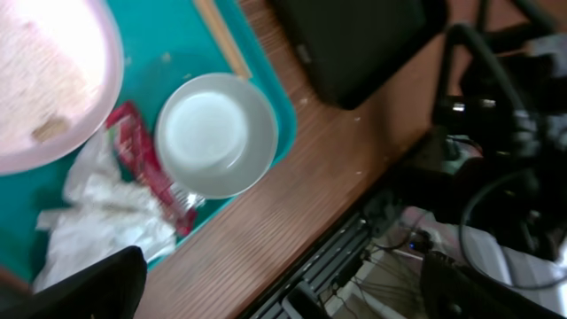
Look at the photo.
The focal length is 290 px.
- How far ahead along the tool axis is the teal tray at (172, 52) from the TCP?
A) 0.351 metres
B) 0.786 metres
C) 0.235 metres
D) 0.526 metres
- C) 0.235 metres
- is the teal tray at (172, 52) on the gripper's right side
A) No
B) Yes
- A) No
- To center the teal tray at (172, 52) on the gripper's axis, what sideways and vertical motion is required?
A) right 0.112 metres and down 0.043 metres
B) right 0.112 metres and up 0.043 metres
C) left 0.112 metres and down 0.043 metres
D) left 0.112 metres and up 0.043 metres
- D) left 0.112 metres and up 0.043 metres
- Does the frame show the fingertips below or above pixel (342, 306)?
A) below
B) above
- B) above
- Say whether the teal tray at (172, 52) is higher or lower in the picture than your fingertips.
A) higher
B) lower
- A) higher
